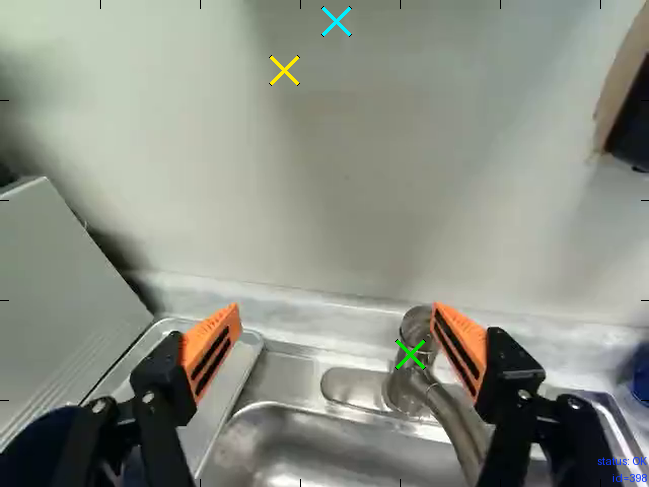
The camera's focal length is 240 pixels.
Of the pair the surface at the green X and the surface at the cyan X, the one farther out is the surface at the green X.
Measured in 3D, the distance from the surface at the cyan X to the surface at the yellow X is 6.2 cm.
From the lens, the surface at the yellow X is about 23.5 cm away.
